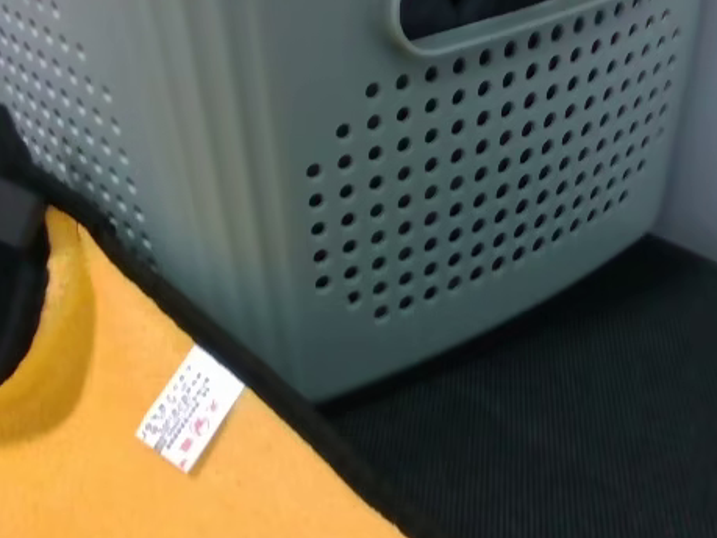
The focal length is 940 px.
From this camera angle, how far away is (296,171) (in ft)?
0.964

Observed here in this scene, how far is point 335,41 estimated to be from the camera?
27.5 centimetres

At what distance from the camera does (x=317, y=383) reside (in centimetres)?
35.5

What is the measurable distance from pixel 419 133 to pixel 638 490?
142 millimetres

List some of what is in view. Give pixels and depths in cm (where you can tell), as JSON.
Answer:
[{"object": "towel", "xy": [78, 537]}, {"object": "storage box", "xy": [483, 193], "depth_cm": 34.8}]

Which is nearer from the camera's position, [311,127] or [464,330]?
[311,127]

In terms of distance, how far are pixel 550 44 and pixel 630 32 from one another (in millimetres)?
50

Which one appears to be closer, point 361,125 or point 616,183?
point 361,125

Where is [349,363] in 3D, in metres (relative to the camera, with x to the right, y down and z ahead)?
(-0.004, 0.036, 0.356)

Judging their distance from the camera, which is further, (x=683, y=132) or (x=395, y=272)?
(x=683, y=132)

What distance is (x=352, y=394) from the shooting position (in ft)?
1.217

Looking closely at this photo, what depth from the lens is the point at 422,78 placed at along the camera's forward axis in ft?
0.980

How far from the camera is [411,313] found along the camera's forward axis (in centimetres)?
35.8

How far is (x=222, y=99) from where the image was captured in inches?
10.85

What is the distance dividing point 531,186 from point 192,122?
0.139m

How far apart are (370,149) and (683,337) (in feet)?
0.555

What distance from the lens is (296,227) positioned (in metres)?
0.307

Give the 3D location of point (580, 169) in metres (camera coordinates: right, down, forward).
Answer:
(0.088, -0.040, 0.375)
